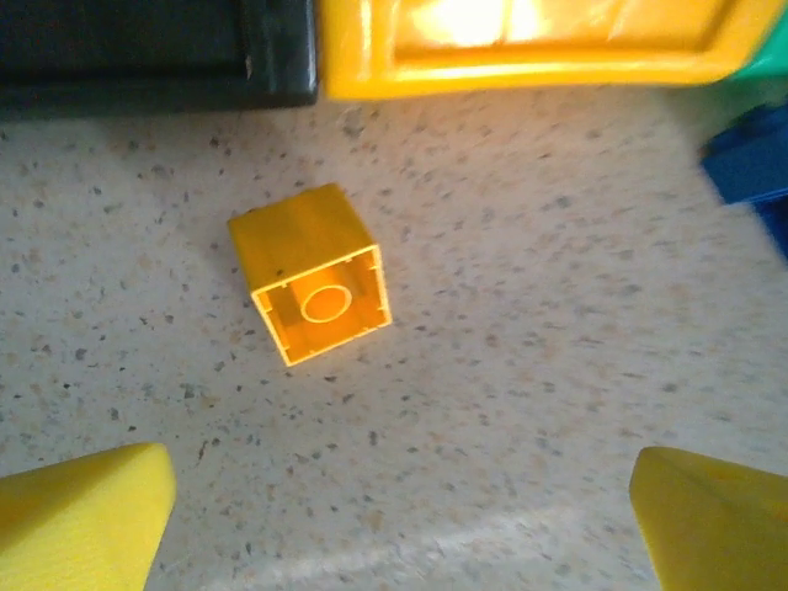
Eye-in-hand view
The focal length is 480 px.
(1) How much higher or lower than the tool line is the blue lego seen at (745, 159), as seen by the wrist camera, in cm? Answer in a sentence.
Solution: Measured in the wrist cam image, the blue lego seen at (745, 159)'s vertical distance from the end effector's aim line is 4.2 centimeters up.
(2) Up or down, and how much, to bring the fingers in line with the yellow lego seen at (308, 253) in the wrist camera picture, in cm? Answer in a sentence.
Solution: Viewed through the wrist-mounted camera, the yellow lego seen at (308, 253) is displaced vertically from the gripper's boresight by 3.0 centimeters up.
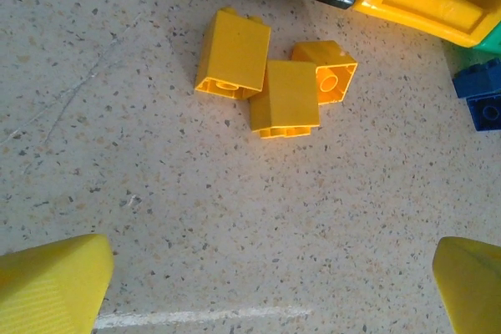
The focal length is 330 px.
(3) How much higher or lower than the tool line is the yellow lego seen at (230, 71), as seen by the wrist camera, in cm? Answer in a sentence.
Solution: Measured in the wrist cam image, the yellow lego seen at (230, 71)'s vertical distance from the end effector's aim line is 2.4 centimeters up.
